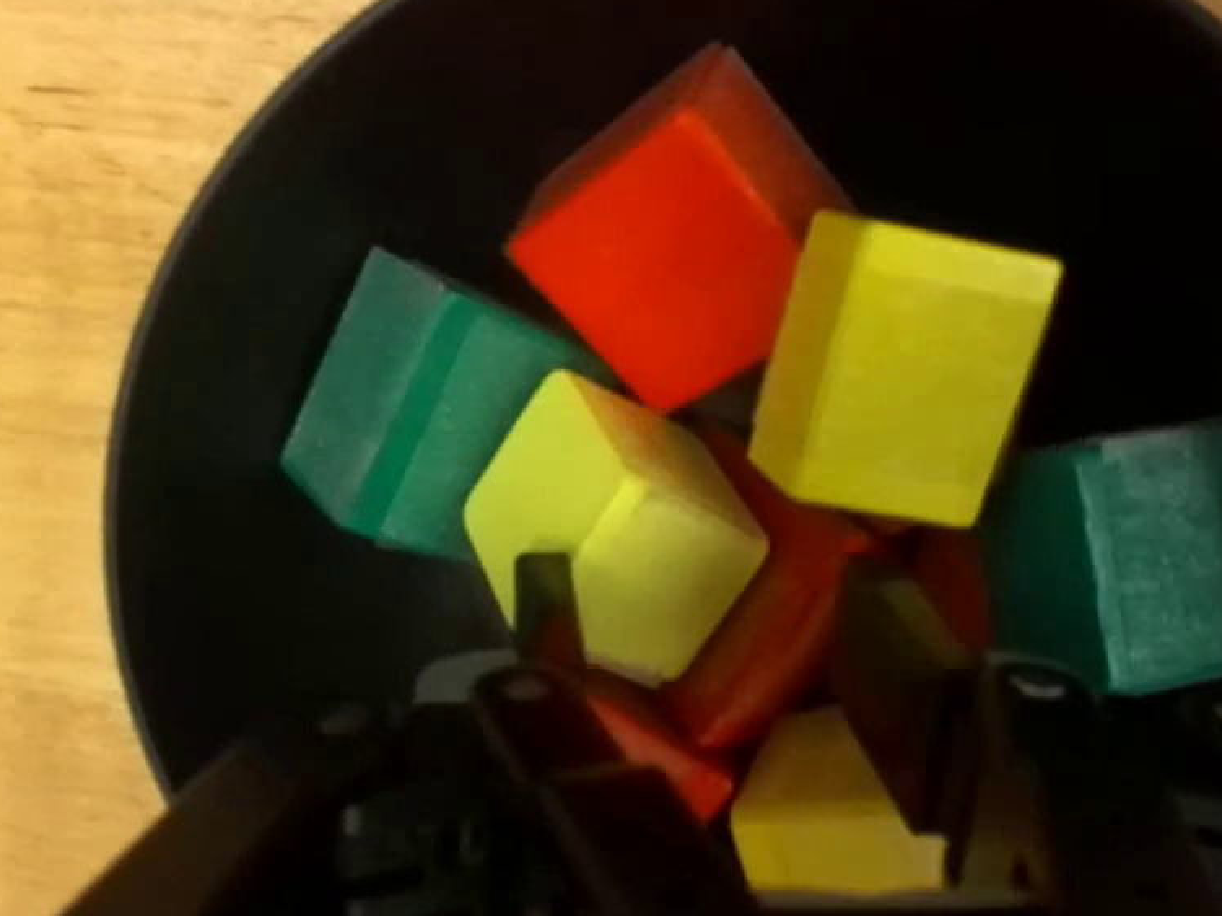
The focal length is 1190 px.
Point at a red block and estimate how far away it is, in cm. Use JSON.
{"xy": [658, 243], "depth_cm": 16.6}
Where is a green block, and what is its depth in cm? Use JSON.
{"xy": [1141, 552], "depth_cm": 15.6}
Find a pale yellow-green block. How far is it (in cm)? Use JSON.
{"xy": [918, 308], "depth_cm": 14.4}
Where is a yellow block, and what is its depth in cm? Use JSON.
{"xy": [824, 840], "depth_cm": 16.7}
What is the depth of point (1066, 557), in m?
0.16
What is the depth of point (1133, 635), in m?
0.16
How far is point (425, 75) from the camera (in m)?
0.16
